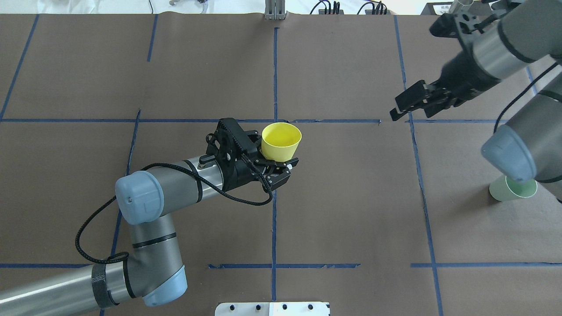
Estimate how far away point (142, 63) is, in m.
0.97
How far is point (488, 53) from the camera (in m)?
0.43
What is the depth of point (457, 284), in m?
0.74
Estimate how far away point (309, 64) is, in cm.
97.4
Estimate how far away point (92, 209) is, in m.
0.80
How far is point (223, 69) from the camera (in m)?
0.96
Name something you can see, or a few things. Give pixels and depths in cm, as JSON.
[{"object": "aluminium frame post", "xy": [274, 9], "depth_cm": 99.1}]
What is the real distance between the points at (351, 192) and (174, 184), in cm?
50.2
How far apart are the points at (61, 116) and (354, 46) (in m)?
0.91
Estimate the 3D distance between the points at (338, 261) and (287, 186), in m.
0.23
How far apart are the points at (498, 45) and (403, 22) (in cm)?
68.3
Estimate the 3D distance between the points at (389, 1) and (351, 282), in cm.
103.4
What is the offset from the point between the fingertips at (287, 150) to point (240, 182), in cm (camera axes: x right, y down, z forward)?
-8.5, 6.0, -10.2
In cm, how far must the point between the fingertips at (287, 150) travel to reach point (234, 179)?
16.1
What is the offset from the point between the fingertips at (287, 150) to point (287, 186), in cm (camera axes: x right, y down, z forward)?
0.3, 9.3, 17.4
